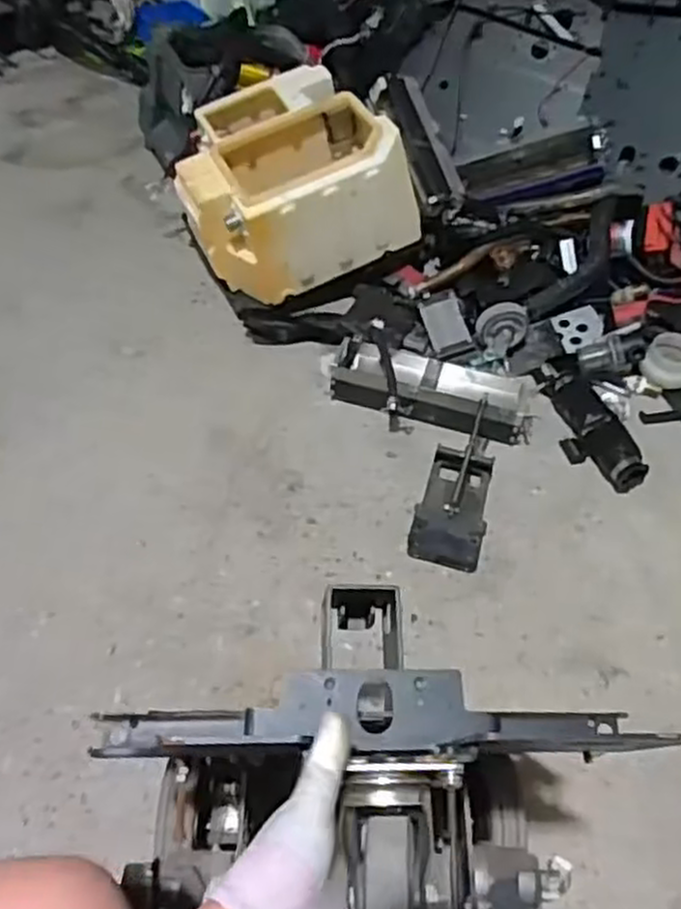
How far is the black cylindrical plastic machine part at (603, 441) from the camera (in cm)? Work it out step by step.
Opposite edges: (556, 381), (634, 488)
Real size ≈ 23.0 cm
Size in the image = √((634 − 556)² + (488 − 381)²) = 132 px
Focal length ≈ 760 px
Distance from the camera = focal length × real size / size in the image = 760 × 23.0 / 132 = 132.4 cm
